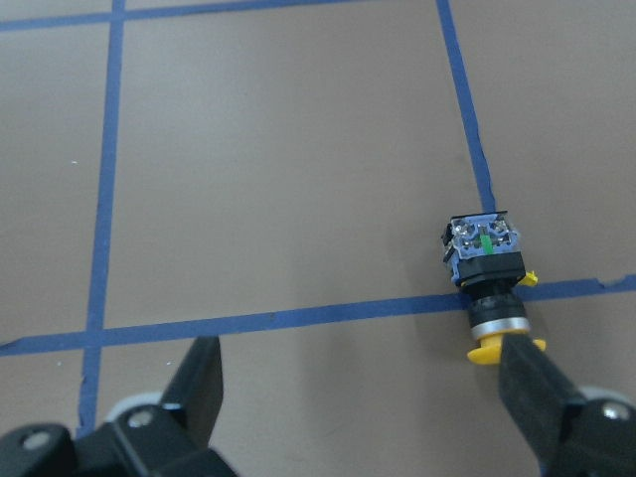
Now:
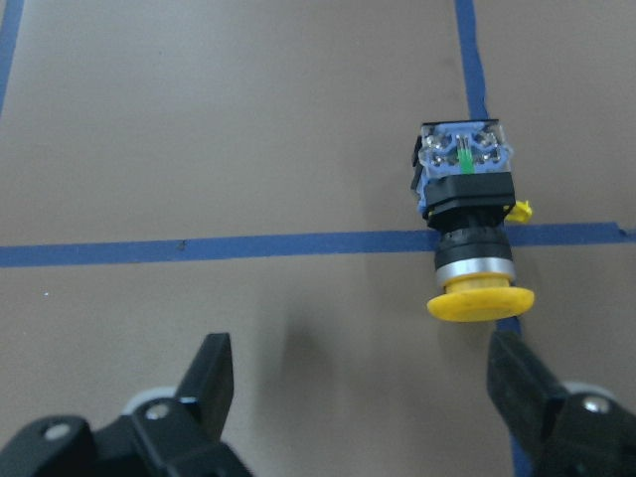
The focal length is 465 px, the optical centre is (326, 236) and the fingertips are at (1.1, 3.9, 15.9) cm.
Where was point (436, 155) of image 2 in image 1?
[464, 240]
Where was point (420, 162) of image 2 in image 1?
[453, 246]
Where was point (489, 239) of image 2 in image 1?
[510, 304]
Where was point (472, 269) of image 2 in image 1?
[500, 327]
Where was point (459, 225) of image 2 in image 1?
[487, 293]
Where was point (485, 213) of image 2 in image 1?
[504, 282]
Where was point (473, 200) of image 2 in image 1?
[495, 274]
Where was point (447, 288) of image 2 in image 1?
[481, 342]
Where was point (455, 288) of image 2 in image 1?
[488, 342]
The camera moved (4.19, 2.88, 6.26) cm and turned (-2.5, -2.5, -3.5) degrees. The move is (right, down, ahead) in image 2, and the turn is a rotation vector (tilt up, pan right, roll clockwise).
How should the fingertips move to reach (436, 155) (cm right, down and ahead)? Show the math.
Match in image 1: (464, 240)
Lens distortion: small
With the camera's turn undone = (464, 240) rotated by (2.5, 2.5, 3.5) degrees = (487, 229)
Shift in y = 229 - 155 = 74 px
Pixels from centre = 229 - 236 = -7 px
Depth = (focal length * move down - pixels from centre * move ahead) / shift = (465 * 2.88 - (-7) * 6.26) / 74 = (1339.2 - (-43.82)) / 74 = 1383.02 / 74 = 18.7 cm
Right of the camera = (x - centre x) * depth / focal length = (436 - 326) * 18.7 / 465 = 4.4 cm
Down from the camera = (y - centre y) * depth / focal length = (155 - 236) * 18.7 / 465 = -3.3 cm
Offset = (right, down, depth) - fingertips = (4.4, -3.3, 18.7) - (1.1, 3.9, 15.9) = (3.3, -7.2, 2.8) cm
Is that point where the fingertips would close? no
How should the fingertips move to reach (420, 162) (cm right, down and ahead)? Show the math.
Match in image 1: (453, 246)
Lens distortion: small
With the camera's turn undone = (453, 246) rotated by (2.5, 2.5, 3.5) degrees = (475, 234)
Shift in y = 234 - 162 = 72 px
Pixels from centre = 234 - 236 = -2 px
Depth = (focal length * move down - pixels from centre * move ahead) / shift = (465 * 2.88 - (-2) * 6.26) / 72 = (1339.2 - (-12.52)) / 72 = 1351.72 / 72 = 18.8 cm
Right of the camera = (x - centre x) * depth / focal length = (420 - 326) * 18.8 / 465 = 3.8 cm
Down from the camera = (y - centre y) * depth / focal length = (162 - 236) * 18.8 / 465 = -3.0 cm
Offset = (right, down, depth) - fingertips = (3.8, -3.0, 18.8) - (1.1, 3.9, 15.9) = (2.7, -6.9, 2.9) cm
Is that point where the fingertips would close? no
